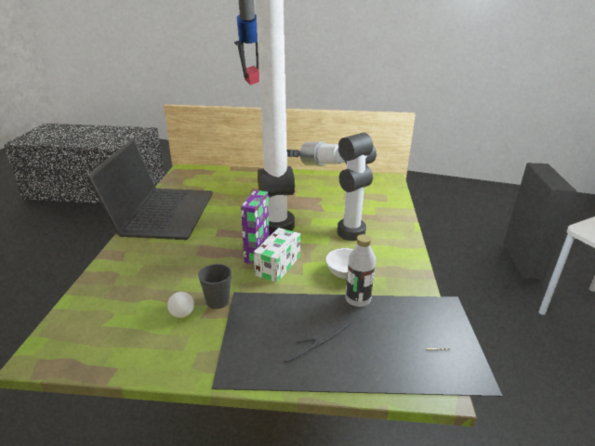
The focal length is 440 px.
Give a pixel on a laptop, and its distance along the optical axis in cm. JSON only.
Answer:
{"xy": [143, 200], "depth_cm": 143.7}

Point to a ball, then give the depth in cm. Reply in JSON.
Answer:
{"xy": [180, 305], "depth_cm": 95.7}

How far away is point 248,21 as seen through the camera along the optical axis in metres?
1.270

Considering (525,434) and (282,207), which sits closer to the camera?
(282,207)

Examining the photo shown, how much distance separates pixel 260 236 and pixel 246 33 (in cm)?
60.6

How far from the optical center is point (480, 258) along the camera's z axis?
96.52 inches

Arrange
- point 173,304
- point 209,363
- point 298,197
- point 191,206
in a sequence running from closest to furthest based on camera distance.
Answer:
point 209,363 < point 173,304 < point 191,206 < point 298,197

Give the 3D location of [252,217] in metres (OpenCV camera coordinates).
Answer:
(-0.112, -0.013, 1.095)

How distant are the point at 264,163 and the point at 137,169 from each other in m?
0.476

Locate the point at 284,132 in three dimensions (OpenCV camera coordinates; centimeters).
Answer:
(-3.6, -24.3, 118.5)

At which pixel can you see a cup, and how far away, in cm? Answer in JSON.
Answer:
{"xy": [216, 290], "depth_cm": 97.7}

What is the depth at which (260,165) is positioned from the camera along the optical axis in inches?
67.91

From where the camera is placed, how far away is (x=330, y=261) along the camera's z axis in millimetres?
1142

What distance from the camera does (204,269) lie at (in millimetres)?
1013

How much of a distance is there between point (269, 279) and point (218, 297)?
158mm

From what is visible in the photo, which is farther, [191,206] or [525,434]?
[525,434]

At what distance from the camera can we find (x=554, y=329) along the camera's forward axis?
1.977m

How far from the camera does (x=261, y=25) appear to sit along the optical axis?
106.4 centimetres

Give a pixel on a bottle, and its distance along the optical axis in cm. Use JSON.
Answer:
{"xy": [361, 272], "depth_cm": 97.5}

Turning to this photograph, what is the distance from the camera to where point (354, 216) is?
1247 millimetres

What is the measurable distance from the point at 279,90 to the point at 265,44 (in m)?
0.115
